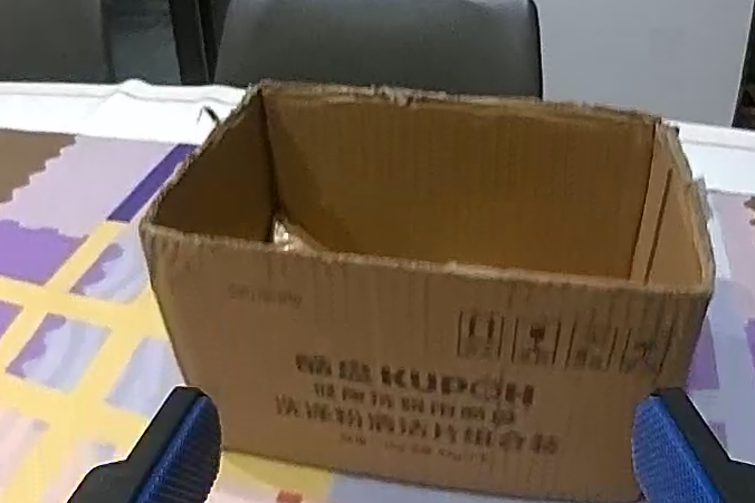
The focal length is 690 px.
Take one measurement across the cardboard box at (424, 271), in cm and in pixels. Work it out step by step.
Actual size ≈ 20.5 cm
Edge pixels: (403, 482), (443, 94)
Size in the image = √((443 - 403)² + (482 - 94)²) = 390 px
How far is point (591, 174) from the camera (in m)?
0.375
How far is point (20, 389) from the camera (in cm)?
38.0
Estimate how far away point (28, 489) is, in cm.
31.9
